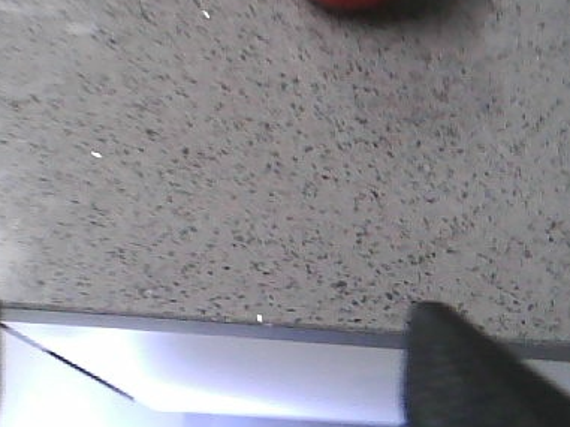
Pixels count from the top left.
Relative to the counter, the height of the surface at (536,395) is two hundred eight millimetres.
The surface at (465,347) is one hundred ninety-eight millimetres above the counter.
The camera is three hundred one millimetres above the counter.
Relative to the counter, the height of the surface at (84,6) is zero millimetres.
